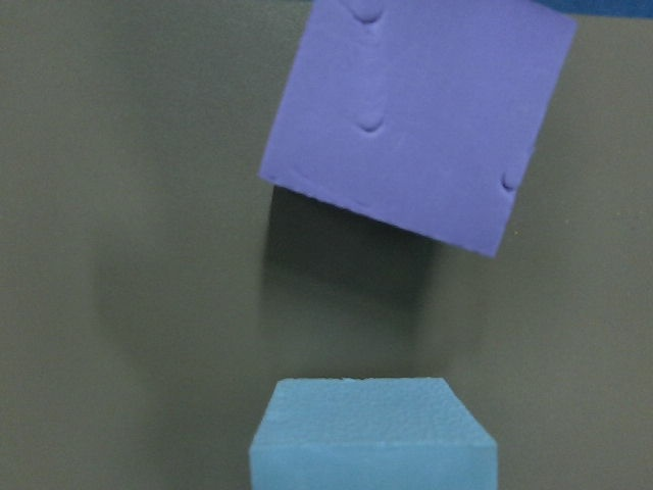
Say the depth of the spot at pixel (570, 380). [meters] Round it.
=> Approx. 0.18 m
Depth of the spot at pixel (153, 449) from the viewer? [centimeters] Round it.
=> Approx. 18 cm
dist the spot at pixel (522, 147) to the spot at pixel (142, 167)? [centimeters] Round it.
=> Approx. 12 cm
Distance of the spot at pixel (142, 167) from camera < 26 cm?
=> Yep
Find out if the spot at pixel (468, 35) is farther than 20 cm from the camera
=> Nope
